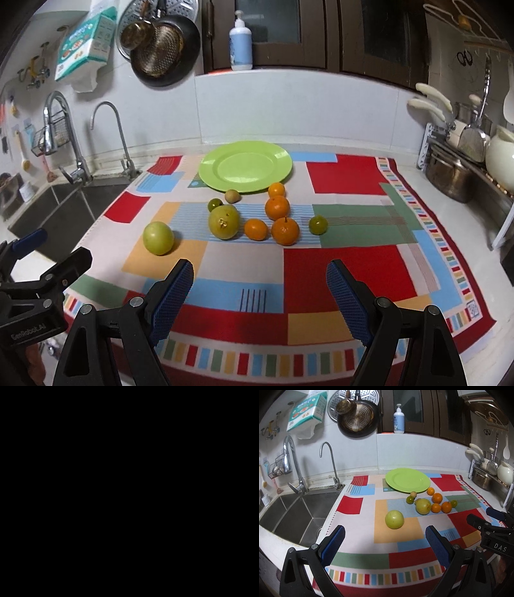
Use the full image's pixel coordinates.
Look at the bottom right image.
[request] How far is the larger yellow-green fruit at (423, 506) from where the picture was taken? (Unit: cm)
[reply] About 27.4 centimetres
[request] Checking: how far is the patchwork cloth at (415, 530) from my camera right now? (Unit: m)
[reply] About 0.246 metres
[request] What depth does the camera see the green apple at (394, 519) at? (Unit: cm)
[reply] About 23.9 centimetres
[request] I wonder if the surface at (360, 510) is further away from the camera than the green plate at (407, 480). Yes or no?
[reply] No
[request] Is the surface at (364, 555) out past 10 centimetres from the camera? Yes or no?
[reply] Yes
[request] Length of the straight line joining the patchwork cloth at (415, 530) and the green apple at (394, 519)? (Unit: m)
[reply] About 0.068 metres
